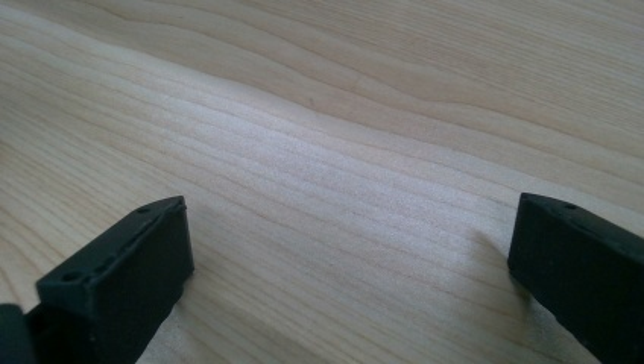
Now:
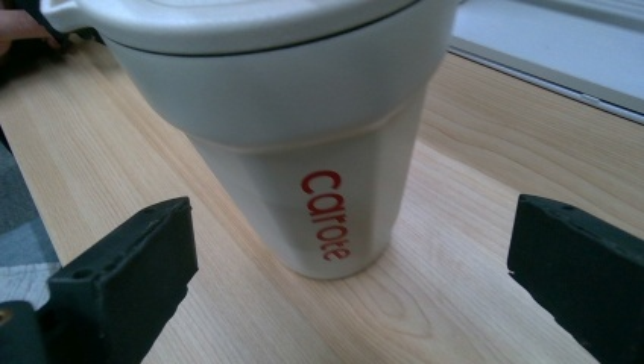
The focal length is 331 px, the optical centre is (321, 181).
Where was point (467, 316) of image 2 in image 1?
hidden
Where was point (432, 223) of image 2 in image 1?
[65, 144]
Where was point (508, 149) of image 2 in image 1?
[197, 19]
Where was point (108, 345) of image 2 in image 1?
on the gripper
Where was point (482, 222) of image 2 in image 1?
[141, 125]
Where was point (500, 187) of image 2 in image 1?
[177, 71]
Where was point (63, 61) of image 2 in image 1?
out of view
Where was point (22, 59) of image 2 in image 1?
out of view
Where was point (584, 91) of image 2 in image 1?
out of view
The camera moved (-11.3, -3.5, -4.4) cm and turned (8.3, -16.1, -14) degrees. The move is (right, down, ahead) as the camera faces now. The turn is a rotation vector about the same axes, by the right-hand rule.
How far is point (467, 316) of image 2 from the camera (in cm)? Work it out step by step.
Match in image 1: hidden, so can't triangulate
Depth by eye ≈ 15.3 cm
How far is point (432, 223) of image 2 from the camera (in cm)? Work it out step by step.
Match in image 1: (65, 144)
Lens distortion: small
Corrected for the turn = (65, 144) rotated by (-8.3, 16.1, 14) degrees = (200, 153)
Disparity in x = 200 - 432 = -232 px
Pixels from centre = 200 - 321 = -121 px
Depth = (focal length * move right - pixels from centre * move ahead) / disparity = (331 * (-11.3) - (-121) * (-4.4)) / (-232) = (-3740.3 - 532.4) / (-232) = -4272.7 / (-232) = 18.4 cm
